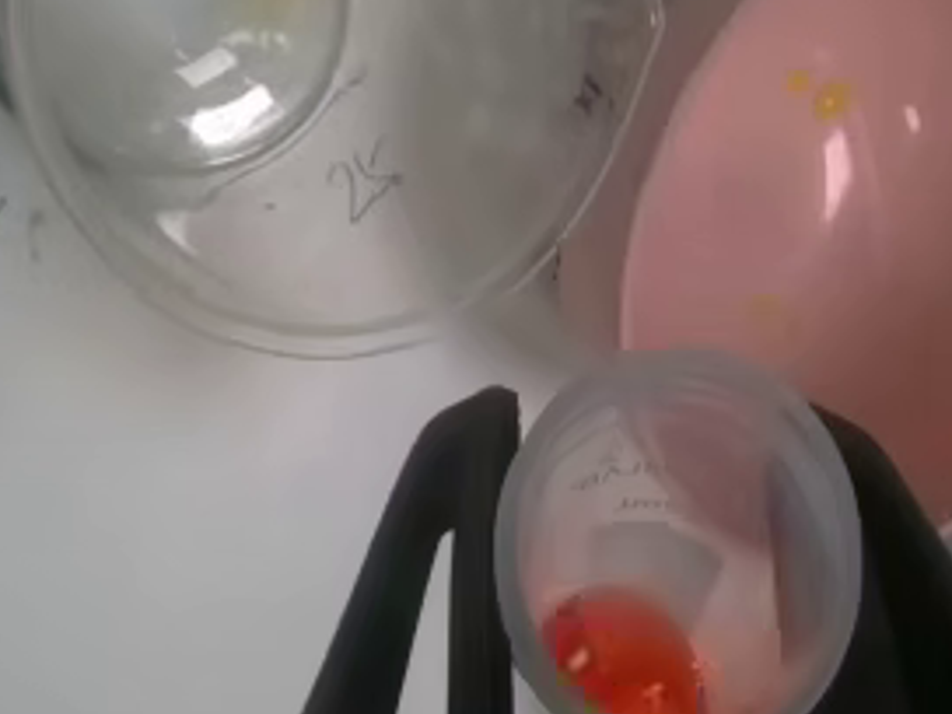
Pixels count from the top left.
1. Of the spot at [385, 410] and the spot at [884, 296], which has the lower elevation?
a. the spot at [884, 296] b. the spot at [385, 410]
b
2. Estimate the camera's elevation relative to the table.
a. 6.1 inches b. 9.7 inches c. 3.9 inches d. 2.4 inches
b
